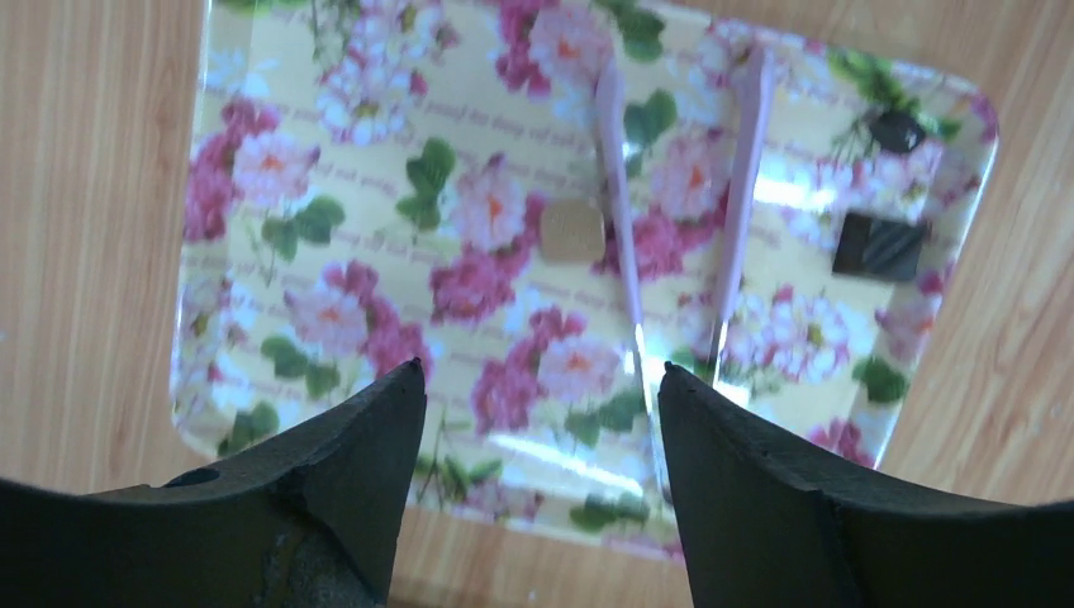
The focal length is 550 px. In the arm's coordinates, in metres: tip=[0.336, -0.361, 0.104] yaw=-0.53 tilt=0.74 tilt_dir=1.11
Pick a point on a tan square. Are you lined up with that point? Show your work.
Tan square: at (571, 218)
Where the gripper would land if lowered straight down: (554, 321)
Gap right in the picture ≈ 0.007 m
Gap up in the picture ≈ 0.042 m
Picture right, in the arm's axes = (cos(yaw), sin(yaw)) = (cos(-0.53), sin(-0.53)) = (0.863, -0.506)
Picture up, in the arm's axes = (-sin(yaw), cos(yaw)) = (0.506, 0.863)
Move = gap right × picture right + gap up × picture up = 0.007 × (0.863, -0.506) + 0.042 × (0.506, 0.863) = (0.027, 0.033) m
New position = tip + move = (0.336, -0.361) + (0.027, 0.033) = (0.363, -0.328) m
Distance to move = √(0.027² + 0.033²) = 0.043 m
Lined up (within 0.02 m)? 0.043 ≥ 0.02, so no
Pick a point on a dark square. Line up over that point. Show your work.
Dark square: at (878, 252)
Where the gripper would land if lowered straight down: (554, 321)
Gap right in the picture ≈ 0.126 m
Gap up in the picture ≈ 0.031 m
Picture right, in the arm's axes = (cos(yaw), sin(yaw)) = (cos(-0.53), sin(-0.53)) = (0.863, -0.506)
Picture up, in the arm's axes = (-sin(yaw), cos(yaw)) = (0.506, 0.863)
Move = gap right × picture right + gap up × picture up = 0.126 × (0.863, -0.506) + 0.031 × (0.506, 0.863) = (0.124, -0.037) m
New position = tip + move = (0.336, -0.361) + (0.124, -0.037) = (0.460, -0.398) m
Distance to move = √(0.124² + (-0.037)²) = 0.129 m
Lined up before the move (within 0.02 m)? 0.129 ≥ 0.02, so no
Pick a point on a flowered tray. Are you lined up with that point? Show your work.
Flowered tray: at (393, 126)
Where the gripper would land if lowered straight down: (554, 321)
Gap right in the picture ≈ -0.065 m
Gap up in the picture ≈ 0.077 m
Picture right, in the arm's axes = (cos(yaw), sin(yaw)) = (cos(-0.53), sin(-0.53)) = (0.863, -0.506)
Picture up, in the arm's axes = (-sin(yaw), cos(yaw)) = (0.506, 0.863)
Move = gap right × picture right + gap up × picture up = -0.065 × (0.863, -0.506) + 0.077 × (0.506, 0.863) = (-0.017, 0.099) m
New position = tip + move = (0.336, -0.361) + (-0.017, 0.099) = (0.319, -0.262) m
Distance to move = √((-0.017)² + 0.099²) = 0.100 m
Lined up (within 0.02 m)? 0.100 ≥ 0.02, so no
